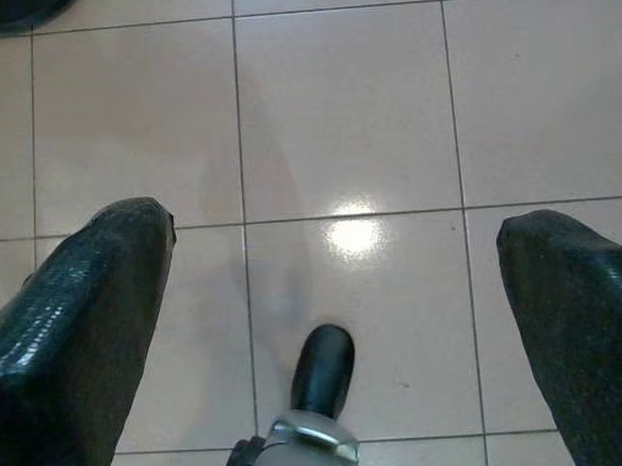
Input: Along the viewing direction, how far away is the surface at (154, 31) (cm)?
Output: about 67.5 cm
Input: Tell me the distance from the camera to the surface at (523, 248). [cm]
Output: about 9.2 cm
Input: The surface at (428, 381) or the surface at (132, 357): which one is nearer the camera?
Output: the surface at (132, 357)
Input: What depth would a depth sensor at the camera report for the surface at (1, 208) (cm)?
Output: about 66.4 cm
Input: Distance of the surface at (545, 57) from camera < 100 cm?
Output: yes
